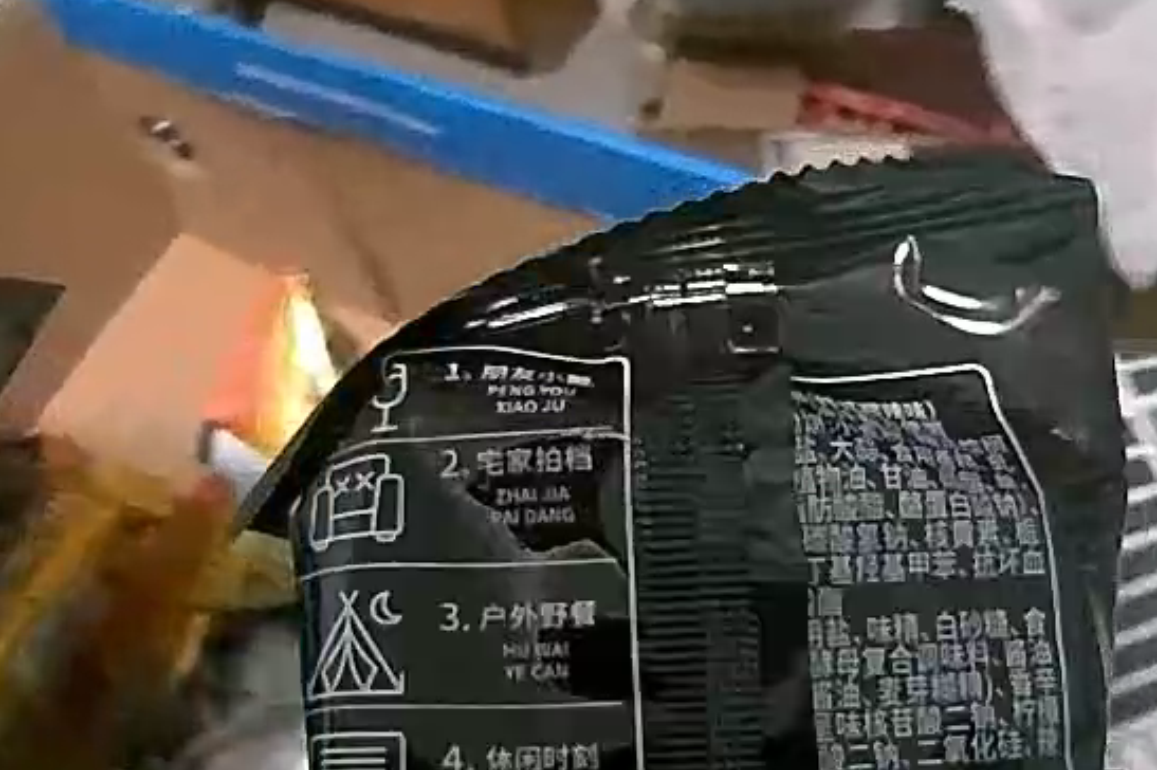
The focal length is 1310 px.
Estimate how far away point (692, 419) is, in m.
0.109
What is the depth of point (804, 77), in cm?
76.3
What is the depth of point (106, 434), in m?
0.356
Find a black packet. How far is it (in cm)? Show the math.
Pixel: (709, 546)
Opposite edges: (314, 761), (1104, 711)
Size in the image = √((1104 - 314)² + (761 - 711)²) = 792 px
True size ≈ 6.5 cm
Depth = focal length · true size / size in the image = 1310 · 6.5 / 792 = 10.8 cm
